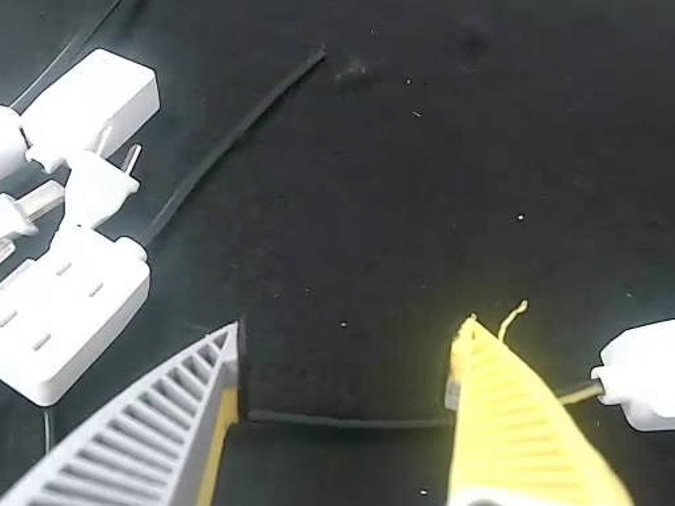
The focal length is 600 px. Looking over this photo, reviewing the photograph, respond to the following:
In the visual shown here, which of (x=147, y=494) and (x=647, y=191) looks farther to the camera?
(x=647, y=191)

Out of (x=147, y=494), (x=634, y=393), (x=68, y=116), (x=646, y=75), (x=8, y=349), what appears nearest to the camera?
(x=147, y=494)

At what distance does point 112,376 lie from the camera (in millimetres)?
185

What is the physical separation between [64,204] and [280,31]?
0.132 metres

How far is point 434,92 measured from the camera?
26.6 centimetres

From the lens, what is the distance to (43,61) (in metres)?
0.253

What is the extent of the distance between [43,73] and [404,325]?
7.13 inches

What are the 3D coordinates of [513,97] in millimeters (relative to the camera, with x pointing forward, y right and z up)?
(269, 77, 68)

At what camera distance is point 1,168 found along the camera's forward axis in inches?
8.01

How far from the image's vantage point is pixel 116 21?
0.271m

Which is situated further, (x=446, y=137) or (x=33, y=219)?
(x=446, y=137)

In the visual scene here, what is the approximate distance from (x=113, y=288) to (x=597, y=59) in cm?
24.0

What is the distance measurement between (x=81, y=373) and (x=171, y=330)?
30 mm

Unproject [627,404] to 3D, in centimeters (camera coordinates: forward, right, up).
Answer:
(18.8, 8.6, -4.5)

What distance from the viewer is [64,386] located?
0.170 metres

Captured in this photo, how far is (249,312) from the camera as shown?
0.201m

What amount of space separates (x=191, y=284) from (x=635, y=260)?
0.160 metres

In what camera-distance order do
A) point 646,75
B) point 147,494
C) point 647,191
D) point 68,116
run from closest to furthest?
point 147,494
point 68,116
point 647,191
point 646,75

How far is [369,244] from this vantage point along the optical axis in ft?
0.722

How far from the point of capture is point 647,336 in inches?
7.56

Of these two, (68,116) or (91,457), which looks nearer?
(91,457)

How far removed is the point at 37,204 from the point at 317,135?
109 millimetres

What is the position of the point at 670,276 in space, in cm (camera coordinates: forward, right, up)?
(22.6, 11.9, -0.8)
